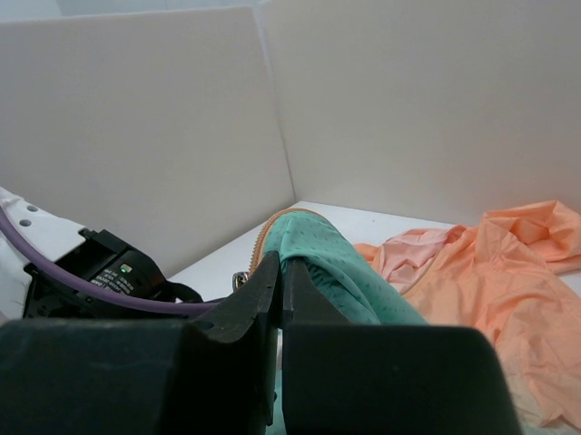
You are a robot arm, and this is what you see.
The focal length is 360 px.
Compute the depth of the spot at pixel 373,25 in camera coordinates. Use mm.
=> Maybe 697 mm.
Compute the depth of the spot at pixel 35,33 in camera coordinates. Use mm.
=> Maybe 575 mm.
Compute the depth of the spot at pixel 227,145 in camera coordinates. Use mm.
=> Maybe 893 mm.
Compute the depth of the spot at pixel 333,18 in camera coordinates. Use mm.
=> Maybe 748 mm.
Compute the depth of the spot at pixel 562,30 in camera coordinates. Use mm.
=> Maybe 518 mm.
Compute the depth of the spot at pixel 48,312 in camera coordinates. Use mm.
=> Maybe 230 mm.
